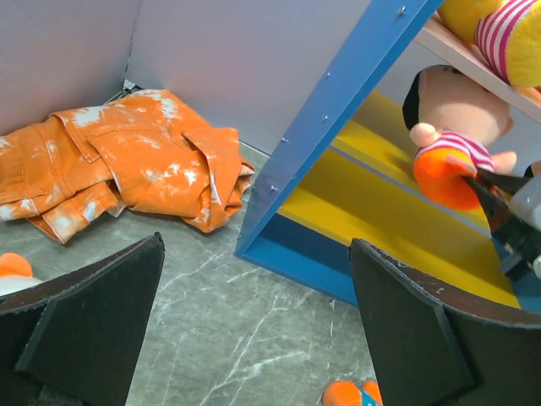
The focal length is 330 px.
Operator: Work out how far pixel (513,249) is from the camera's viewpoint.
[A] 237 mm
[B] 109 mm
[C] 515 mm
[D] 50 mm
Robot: A
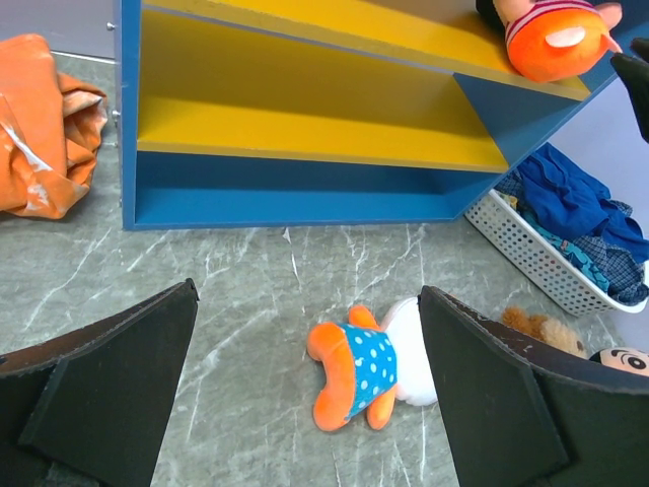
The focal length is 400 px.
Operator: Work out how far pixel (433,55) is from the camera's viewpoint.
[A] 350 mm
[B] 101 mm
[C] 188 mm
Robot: A
